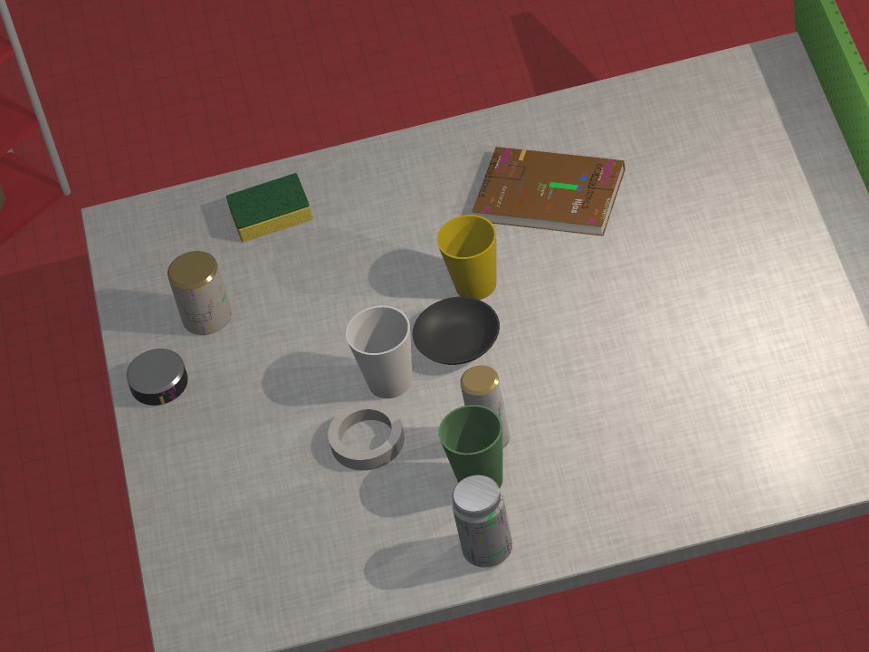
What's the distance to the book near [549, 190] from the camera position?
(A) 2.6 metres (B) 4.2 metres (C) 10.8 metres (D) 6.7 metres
B

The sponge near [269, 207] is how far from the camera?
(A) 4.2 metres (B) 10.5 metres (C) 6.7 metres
A

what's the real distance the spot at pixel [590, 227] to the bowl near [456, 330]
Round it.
0.3 metres

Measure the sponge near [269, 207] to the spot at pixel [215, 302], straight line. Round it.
0.2 metres

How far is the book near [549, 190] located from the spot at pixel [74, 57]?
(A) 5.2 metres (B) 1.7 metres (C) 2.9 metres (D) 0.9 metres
B

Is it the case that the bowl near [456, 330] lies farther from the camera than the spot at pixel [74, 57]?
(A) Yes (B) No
B

